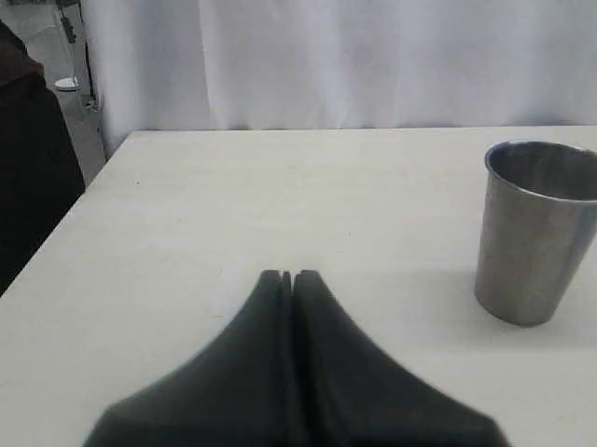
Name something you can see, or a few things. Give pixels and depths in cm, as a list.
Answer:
- steel cup (532,234): 30.4 cm

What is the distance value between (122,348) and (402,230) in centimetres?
27.0

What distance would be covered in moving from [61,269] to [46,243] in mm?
49

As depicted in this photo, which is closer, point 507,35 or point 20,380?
point 20,380

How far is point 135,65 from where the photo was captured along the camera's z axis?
23.78 inches

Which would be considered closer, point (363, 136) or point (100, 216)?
point (100, 216)

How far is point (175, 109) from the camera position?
0.636 meters

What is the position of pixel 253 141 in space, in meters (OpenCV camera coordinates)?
(-0.060, -0.083, 0.626)

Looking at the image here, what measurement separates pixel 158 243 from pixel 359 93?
347 mm

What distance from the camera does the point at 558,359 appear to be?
322 millimetres

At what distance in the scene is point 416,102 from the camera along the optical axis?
0.642 metres

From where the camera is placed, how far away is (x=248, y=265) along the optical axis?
409 mm

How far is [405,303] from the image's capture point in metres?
0.370

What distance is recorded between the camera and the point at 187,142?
0.627m

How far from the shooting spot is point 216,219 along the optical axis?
471mm

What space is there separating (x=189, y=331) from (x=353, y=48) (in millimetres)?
417

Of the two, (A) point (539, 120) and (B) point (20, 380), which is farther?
(A) point (539, 120)

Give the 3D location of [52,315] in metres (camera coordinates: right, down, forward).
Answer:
(-0.191, 0.089, 0.363)
